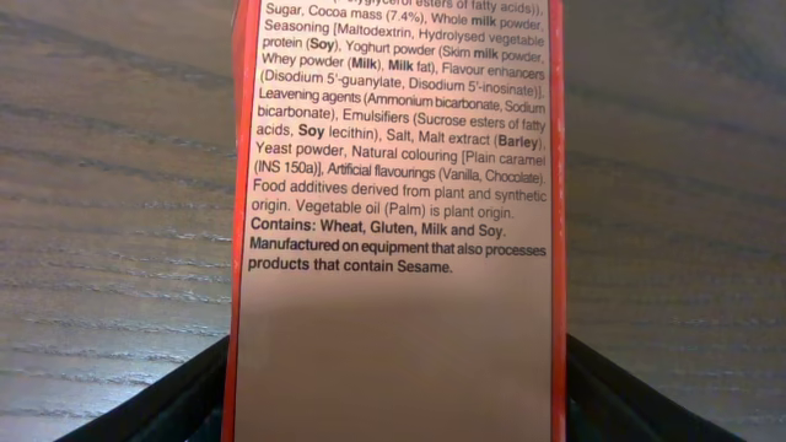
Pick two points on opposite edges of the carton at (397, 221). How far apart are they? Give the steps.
True span ≈ 6.0 cm
Edge pixels: (235, 221), (564, 221)
Span in the image = 564 − 235 = 329 px
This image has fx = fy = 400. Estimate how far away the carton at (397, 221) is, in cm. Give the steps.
Distance = focal length × true span ÷ span in the image = 400 × 6.0 ÷ 329 = 7.3 cm
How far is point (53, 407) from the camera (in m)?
0.105
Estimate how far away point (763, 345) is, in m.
0.115
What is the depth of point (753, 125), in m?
0.119
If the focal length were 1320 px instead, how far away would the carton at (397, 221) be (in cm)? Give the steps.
Distance = focal length × true span ÷ span in the image = 1320 × 6.0 ÷ 329 = 24.1 cm
